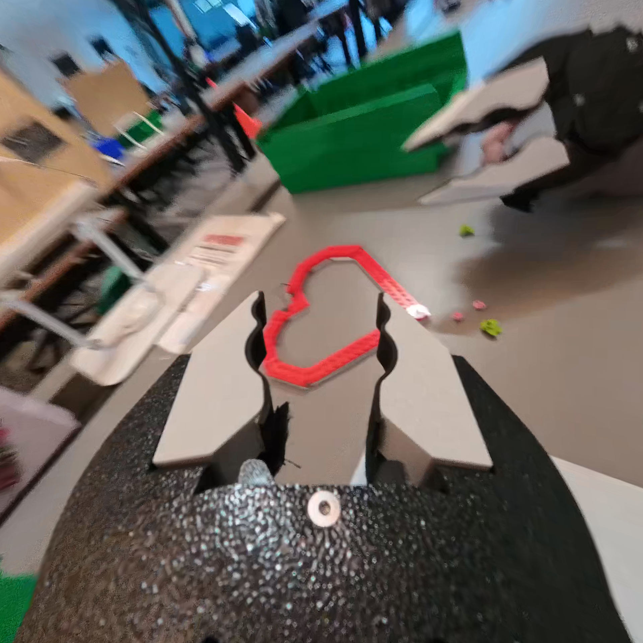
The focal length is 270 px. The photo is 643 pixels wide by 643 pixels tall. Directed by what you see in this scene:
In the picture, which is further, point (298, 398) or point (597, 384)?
point (298, 398)

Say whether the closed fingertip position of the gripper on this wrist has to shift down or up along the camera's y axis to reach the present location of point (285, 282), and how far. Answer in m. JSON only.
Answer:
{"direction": "up", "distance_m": 0.038}

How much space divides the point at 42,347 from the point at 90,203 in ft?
7.655

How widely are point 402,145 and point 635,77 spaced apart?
0.739ft

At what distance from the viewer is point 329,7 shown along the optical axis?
2.951 m

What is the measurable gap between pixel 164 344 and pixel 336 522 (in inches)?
15.77

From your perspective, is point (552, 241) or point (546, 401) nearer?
point (546, 401)

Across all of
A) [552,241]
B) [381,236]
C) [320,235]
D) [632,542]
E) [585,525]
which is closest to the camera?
[585,525]

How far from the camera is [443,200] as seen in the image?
21.4 centimetres

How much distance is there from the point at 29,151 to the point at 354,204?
42.6 cm

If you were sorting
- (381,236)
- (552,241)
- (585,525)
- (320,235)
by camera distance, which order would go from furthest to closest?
(320,235)
(381,236)
(552,241)
(585,525)

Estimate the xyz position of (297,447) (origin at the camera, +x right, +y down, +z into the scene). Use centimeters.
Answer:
(-2.0, 10.7, 22.9)

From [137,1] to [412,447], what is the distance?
0.780 m

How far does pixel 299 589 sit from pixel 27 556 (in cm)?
40.0

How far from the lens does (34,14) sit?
4.514 m

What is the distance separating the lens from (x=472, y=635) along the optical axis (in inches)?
1.46

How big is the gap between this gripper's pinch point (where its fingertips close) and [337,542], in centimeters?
11.9

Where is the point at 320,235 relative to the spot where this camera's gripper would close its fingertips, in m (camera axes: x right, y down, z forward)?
(-0.001, -0.112, 0.247)

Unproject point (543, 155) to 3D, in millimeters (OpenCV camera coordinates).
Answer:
(162, -121, 197)

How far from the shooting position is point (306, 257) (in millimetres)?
380

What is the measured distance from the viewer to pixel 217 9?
479.9 centimetres

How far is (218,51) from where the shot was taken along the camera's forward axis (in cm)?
482.4

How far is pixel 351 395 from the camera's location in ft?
0.785

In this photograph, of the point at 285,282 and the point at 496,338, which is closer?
the point at 496,338

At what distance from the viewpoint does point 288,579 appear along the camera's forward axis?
0.041 meters

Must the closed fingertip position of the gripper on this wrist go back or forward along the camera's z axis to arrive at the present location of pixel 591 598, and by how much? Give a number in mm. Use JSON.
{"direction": "back", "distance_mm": 109}

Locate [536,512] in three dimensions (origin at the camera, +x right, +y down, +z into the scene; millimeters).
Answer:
(42, 37, 53)
